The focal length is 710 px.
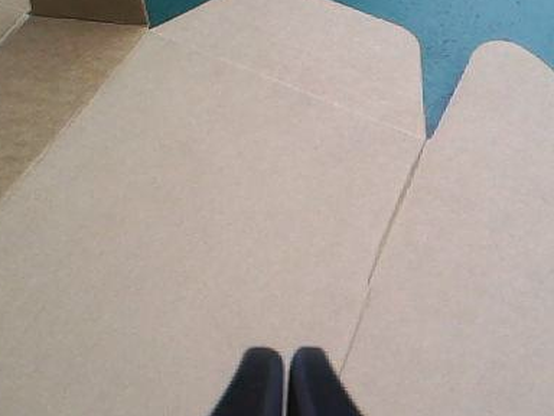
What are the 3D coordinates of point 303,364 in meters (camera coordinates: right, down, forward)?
(0.004, 0.024, 0.110)

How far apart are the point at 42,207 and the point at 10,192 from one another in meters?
0.020

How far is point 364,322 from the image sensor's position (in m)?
0.345

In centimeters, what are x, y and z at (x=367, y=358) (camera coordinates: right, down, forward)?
(4.2, 7.1, 33.4)

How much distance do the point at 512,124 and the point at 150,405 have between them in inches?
10.46

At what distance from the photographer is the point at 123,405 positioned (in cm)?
31.5

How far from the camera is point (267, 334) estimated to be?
0.339m

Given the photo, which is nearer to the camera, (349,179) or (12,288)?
(12,288)

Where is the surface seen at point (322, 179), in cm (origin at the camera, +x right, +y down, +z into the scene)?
(2.6, -1.6, 39.9)

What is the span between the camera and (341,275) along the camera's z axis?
0.362 metres

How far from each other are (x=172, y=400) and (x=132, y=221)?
0.335ft

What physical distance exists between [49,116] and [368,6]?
227 mm

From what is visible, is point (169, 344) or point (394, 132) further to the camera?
point (394, 132)

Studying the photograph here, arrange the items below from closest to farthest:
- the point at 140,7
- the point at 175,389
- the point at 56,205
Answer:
the point at 175,389
the point at 56,205
the point at 140,7

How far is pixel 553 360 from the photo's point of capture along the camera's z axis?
33.7cm

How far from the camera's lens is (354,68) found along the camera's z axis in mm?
456

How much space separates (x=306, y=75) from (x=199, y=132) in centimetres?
8.2

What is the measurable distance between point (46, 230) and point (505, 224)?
0.242 m

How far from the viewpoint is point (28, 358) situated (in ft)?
1.071

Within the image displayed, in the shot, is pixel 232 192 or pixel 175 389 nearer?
pixel 175 389

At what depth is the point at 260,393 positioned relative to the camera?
0.327ft

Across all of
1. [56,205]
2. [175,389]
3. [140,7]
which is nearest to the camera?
[175,389]

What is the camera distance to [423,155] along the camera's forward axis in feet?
1.355
